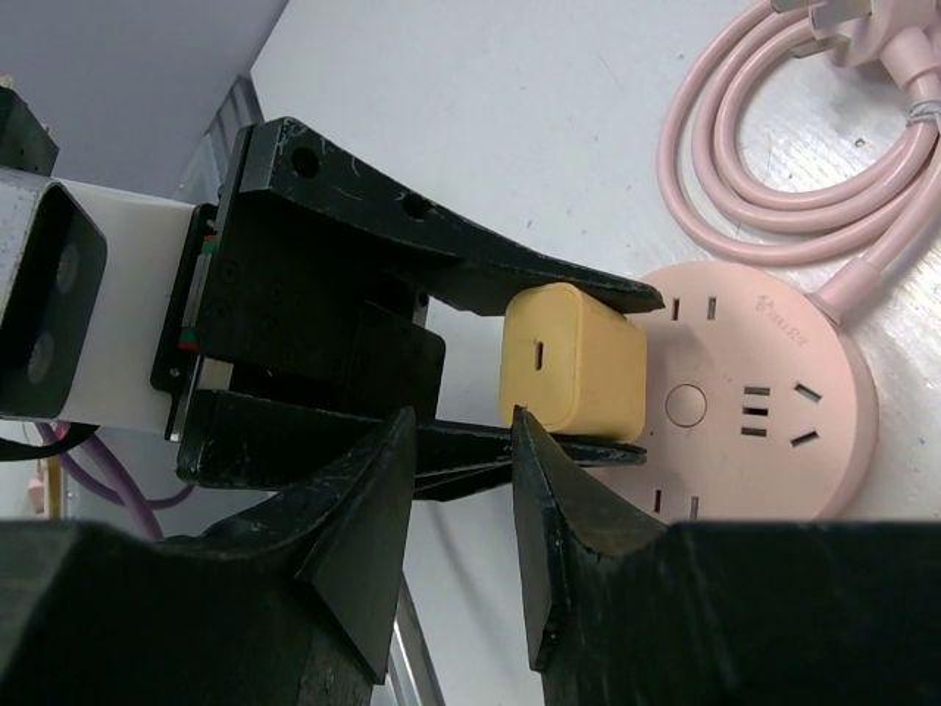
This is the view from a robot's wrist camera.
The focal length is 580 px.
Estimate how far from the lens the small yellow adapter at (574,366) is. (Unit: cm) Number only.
15.6
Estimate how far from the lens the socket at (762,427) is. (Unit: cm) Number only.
17.5
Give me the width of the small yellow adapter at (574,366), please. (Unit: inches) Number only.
1.7
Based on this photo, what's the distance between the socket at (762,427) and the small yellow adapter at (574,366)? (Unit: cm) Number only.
6.6
